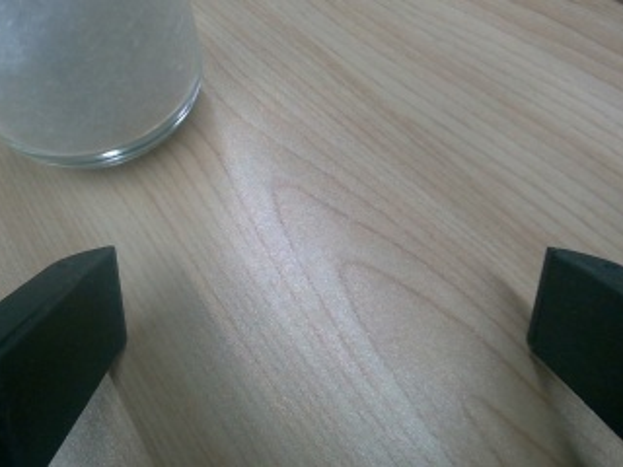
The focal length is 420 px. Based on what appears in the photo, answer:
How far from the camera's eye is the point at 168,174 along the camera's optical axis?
0.13m

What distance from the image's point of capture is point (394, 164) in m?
0.14

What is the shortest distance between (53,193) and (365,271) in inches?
3.85

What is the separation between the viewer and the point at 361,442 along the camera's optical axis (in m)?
0.10

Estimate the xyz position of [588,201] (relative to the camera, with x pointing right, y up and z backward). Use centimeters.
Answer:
(8.6, 1.0, -13.5)

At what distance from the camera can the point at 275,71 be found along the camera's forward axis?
0.508ft

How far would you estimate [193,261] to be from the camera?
11.9 centimetres

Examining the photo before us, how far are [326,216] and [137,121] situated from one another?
0.06 metres

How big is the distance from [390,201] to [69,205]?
0.322 feet

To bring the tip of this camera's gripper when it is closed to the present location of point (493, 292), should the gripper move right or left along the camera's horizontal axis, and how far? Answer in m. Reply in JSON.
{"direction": "right", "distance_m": 0.048}

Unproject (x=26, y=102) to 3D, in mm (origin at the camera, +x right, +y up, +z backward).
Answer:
(-69, 32, -98)

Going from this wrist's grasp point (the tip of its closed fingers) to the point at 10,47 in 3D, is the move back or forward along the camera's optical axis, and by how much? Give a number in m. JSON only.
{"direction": "back", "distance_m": 0.026}

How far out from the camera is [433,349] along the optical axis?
0.364ft

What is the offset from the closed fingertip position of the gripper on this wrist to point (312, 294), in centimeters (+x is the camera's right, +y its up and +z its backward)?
(-0.2, -1.0, -0.3)

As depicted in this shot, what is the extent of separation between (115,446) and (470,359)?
88mm

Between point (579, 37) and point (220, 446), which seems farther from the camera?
point (579, 37)

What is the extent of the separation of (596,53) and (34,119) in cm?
19.5

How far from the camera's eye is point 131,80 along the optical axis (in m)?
0.11

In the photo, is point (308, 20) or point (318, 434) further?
point (308, 20)

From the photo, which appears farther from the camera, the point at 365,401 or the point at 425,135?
the point at 425,135

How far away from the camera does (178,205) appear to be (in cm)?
12.7

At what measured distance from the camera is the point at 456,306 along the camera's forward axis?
0.383ft

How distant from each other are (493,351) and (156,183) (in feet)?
0.35

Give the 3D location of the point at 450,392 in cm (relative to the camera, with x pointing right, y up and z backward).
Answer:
(3.4, -3.9, -10.6)

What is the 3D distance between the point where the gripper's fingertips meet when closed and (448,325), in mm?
38
